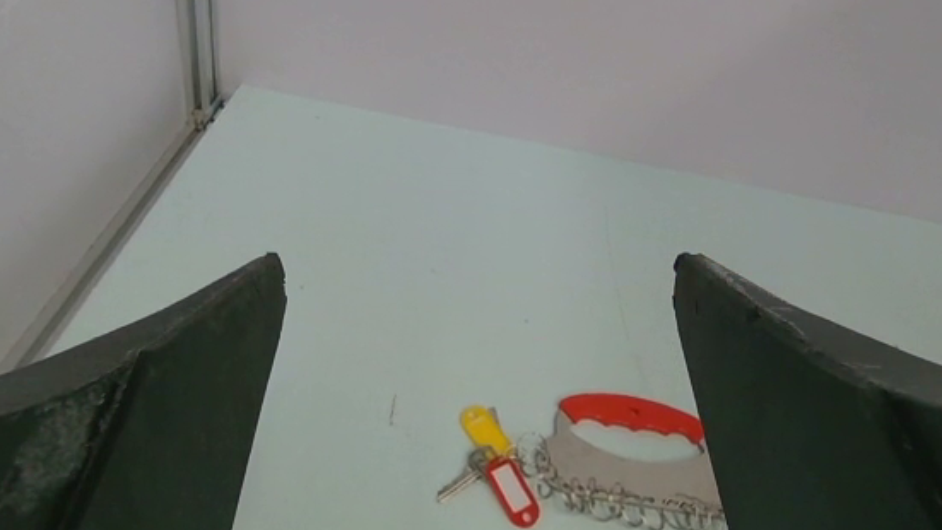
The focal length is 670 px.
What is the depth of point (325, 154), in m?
0.69
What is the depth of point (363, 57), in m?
0.73
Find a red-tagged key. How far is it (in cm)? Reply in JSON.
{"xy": [518, 491], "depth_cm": 44.4}
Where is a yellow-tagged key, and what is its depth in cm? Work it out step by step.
Position in the image: (481, 429)
Opposite edges: (470, 405), (498, 455)
Size in the image = sqrt((498 - 470)**2 + (455 - 405)**2) = 57 px
Real size ~ 4.0 cm
Depth = focal length * real size / size in the image = 670 * 4.0 / 57 = 47.0 cm
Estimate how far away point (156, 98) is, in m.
0.67
